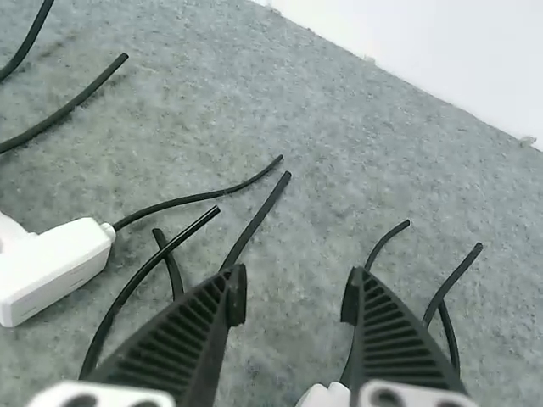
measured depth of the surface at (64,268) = 161 millimetres
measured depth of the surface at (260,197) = 257 millimetres
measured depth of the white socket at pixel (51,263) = 159 millimetres
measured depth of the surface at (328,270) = 239 millimetres
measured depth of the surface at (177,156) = 255 millimetres
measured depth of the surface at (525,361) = 246 millimetres
